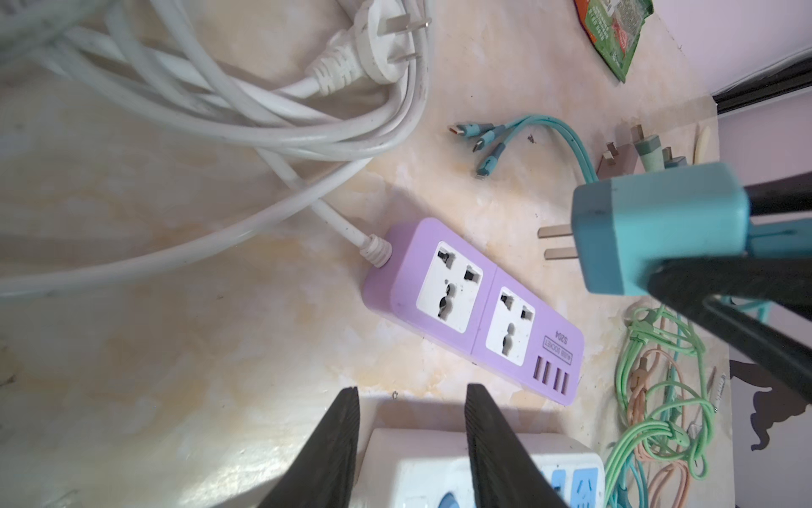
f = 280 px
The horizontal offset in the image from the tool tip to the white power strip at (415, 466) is 0.3 cm right.
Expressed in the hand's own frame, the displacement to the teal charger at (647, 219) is 7.9 cm right, 5.2 cm up and 2.4 cm forward.
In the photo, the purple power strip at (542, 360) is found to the right of the gripper.
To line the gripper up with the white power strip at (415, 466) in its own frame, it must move 5.4 cm down.
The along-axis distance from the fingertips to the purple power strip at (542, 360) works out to 6.4 cm.
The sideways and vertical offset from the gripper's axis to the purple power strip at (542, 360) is 8.4 cm right and 5.4 cm down.
